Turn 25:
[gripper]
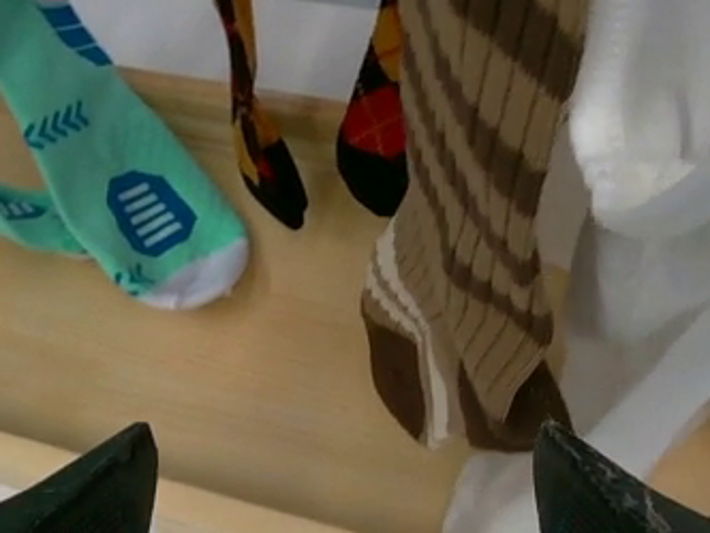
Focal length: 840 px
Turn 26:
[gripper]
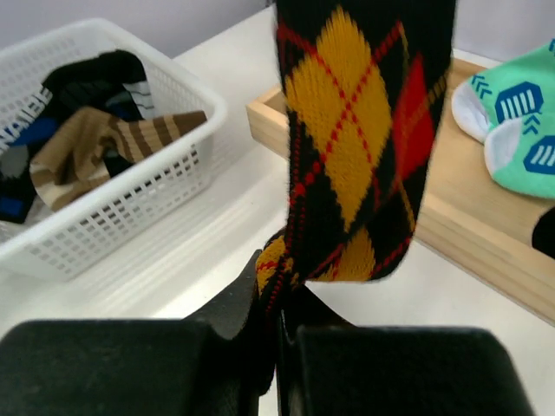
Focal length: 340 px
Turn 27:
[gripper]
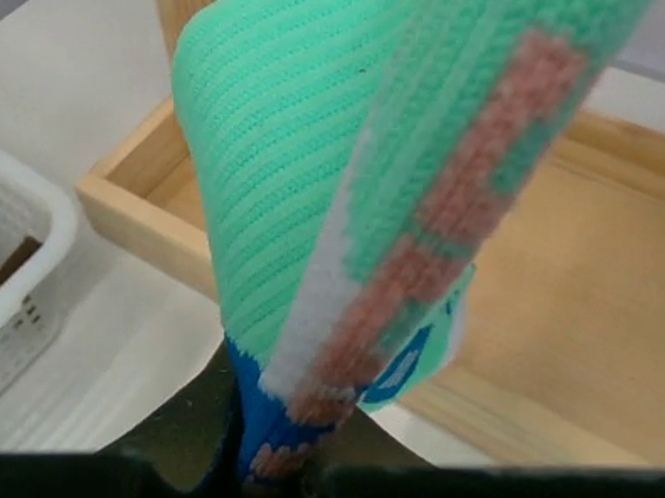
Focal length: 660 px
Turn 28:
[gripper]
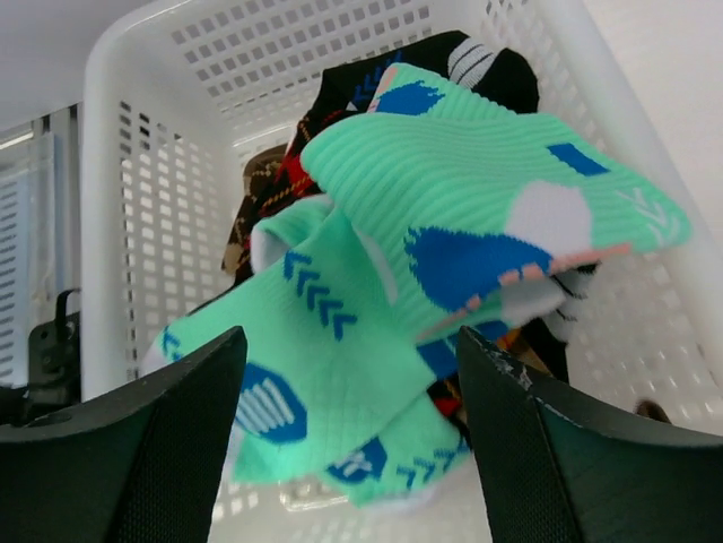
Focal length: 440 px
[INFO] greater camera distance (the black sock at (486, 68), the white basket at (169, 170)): the white basket
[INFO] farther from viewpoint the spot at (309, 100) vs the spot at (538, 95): the spot at (309, 100)
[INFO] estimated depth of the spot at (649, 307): 178 mm
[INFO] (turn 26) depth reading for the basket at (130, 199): 302 mm
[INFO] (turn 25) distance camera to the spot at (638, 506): 104 mm
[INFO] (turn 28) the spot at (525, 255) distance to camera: 124 mm
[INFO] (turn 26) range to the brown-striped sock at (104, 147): 345 mm
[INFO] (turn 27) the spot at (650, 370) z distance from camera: 395 mm
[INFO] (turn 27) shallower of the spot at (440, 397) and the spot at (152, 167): the spot at (440, 397)
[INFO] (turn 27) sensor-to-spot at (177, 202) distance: 473 mm
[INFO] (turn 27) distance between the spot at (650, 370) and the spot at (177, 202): 324 mm
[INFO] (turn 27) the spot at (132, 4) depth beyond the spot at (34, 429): 257 mm
